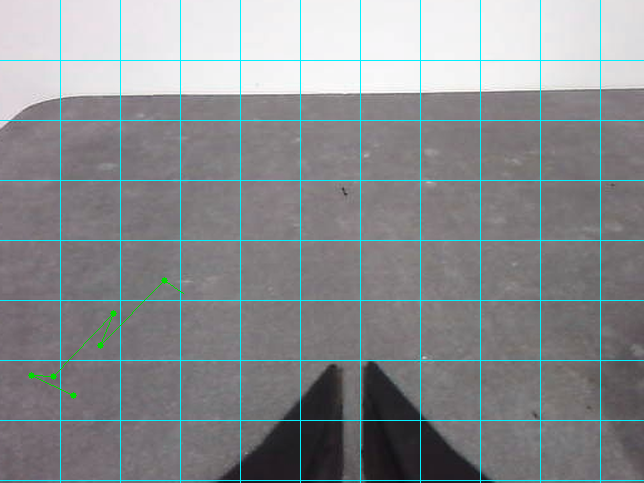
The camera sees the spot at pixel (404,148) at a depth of 56.5 cm.
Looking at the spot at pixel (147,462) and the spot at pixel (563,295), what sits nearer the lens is the spot at pixel (147,462).
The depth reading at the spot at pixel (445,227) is 43.0 cm.
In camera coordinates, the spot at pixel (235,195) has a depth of 47.8 cm.
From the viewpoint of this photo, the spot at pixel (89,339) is 32.5 cm away.
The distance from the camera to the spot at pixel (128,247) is 40.8 cm.
